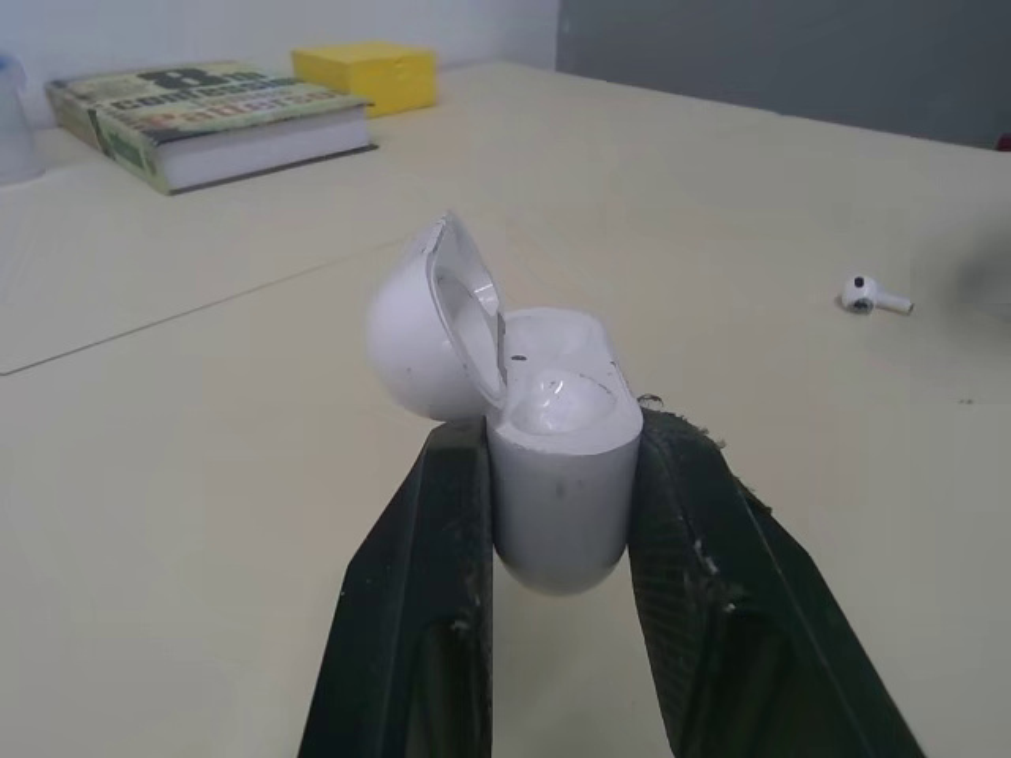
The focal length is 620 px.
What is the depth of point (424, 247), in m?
0.087
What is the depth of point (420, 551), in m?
0.065
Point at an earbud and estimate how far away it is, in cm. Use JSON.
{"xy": [861, 292], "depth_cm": 27.8}
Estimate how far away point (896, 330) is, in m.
0.271
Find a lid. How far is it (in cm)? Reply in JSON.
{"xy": [436, 327], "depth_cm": 7.7}
